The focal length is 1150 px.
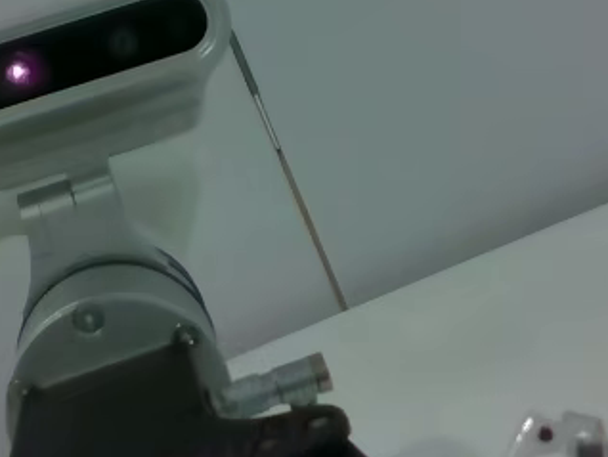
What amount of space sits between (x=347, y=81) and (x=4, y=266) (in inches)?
9.81

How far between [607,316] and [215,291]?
24.9cm

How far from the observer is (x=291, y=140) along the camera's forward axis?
0.736 metres

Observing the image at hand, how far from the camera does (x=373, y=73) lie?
728mm

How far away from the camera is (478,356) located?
673 millimetres

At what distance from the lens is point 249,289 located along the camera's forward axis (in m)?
0.769

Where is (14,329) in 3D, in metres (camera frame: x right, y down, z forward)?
(-0.190, 0.067, 0.753)

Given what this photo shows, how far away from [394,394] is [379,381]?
0.067 ft

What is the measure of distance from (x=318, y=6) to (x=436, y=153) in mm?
126

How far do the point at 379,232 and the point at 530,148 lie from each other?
0.365ft

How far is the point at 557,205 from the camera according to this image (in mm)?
781

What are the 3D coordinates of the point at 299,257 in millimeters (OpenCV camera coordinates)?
(-3, 19, 766)

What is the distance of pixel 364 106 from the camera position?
2.411 feet

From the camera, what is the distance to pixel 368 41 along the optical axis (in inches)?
28.34

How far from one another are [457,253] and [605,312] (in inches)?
5.45

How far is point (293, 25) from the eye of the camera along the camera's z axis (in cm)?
70.9

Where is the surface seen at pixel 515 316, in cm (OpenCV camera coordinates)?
(12.4, 5.2, 69.6)

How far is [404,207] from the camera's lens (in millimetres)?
765
